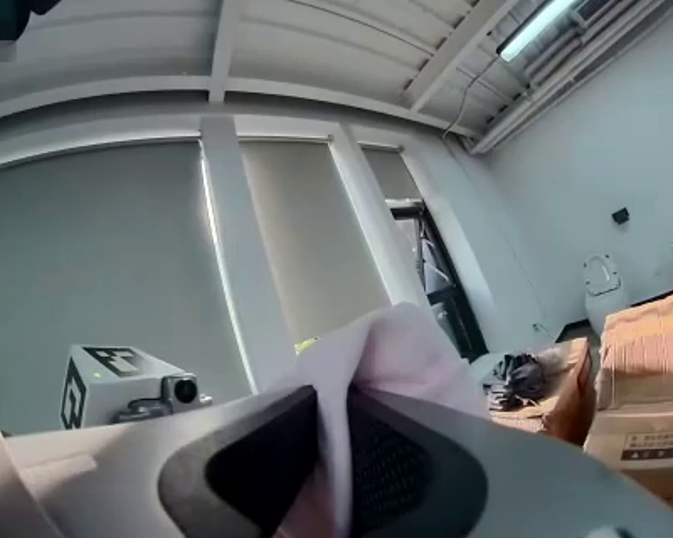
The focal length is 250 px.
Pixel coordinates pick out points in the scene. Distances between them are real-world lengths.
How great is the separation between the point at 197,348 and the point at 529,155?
3830 mm

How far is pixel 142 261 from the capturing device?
1101 millimetres

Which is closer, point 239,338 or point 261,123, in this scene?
point 239,338

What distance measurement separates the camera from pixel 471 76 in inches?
81.06

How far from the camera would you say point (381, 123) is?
2140 millimetres

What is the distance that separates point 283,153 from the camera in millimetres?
1744

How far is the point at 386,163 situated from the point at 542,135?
2.104 meters

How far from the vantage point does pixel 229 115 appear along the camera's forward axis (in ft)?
4.691

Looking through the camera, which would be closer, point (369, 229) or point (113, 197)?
point (113, 197)

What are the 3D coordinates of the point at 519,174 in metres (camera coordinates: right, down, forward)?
(2.318, -1.197, 2.715)

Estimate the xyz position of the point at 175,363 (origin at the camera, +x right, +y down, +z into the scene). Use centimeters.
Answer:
(-74.5, 44.6, 102.6)

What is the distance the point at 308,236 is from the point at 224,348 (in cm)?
83.2

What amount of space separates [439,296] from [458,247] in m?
0.466

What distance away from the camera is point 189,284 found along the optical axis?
1.183m

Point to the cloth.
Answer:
[377, 352]

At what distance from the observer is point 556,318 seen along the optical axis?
8.105 feet

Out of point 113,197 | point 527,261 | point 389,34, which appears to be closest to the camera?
point 113,197

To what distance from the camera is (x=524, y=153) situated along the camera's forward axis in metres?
2.604
